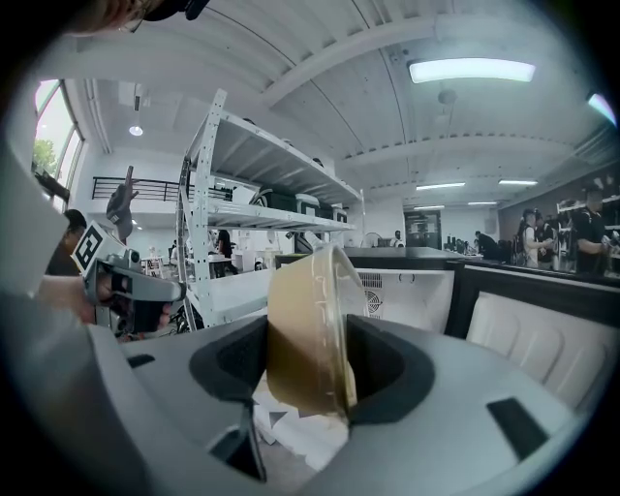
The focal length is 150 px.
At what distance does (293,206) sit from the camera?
106.1 centimetres

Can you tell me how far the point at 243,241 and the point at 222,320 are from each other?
5539mm

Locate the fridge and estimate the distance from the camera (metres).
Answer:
(407, 291), 0.387 metres

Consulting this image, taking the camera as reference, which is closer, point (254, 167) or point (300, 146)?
point (254, 167)

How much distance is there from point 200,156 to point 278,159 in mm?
566

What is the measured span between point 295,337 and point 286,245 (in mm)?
4521

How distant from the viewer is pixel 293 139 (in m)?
1.775

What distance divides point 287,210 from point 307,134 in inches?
63.14

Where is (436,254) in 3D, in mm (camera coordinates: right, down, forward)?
(255, 17, 239)

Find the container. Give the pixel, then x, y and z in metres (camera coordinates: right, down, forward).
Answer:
(305, 315), at (-0.002, 0.036, 0.072)

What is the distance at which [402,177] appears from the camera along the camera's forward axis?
3260mm

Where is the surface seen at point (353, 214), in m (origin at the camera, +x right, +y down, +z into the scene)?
(1.584, -1.143, 5.137)

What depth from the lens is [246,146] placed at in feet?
2.301

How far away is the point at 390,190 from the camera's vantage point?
3969 mm

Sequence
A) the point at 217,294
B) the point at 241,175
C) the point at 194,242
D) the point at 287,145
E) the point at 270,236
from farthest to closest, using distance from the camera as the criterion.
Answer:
1. the point at 270,236
2. the point at 241,175
3. the point at 287,145
4. the point at 217,294
5. the point at 194,242

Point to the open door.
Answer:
[542, 335]

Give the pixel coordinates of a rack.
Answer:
(232, 217)

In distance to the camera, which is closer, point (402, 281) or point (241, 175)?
point (402, 281)

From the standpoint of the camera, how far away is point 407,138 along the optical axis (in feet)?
5.853

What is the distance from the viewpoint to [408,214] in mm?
4481

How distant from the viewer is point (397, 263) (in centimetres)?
23.9
